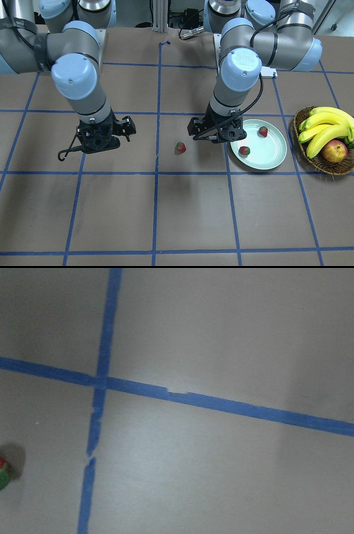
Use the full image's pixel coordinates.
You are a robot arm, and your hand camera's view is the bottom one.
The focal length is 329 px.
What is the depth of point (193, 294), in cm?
24.6
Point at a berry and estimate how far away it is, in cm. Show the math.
Position in the image: (1, 472)
Edge pixels: (3, 457), (3, 489)
Apparent size = 489 − 457 = 32 px
True size ≈ 2.7 cm
Depth = focal length × true size / apparent size = 329 × 2.7 / 32 = 27.8 cm
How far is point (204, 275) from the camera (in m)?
0.242
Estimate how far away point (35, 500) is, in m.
0.289
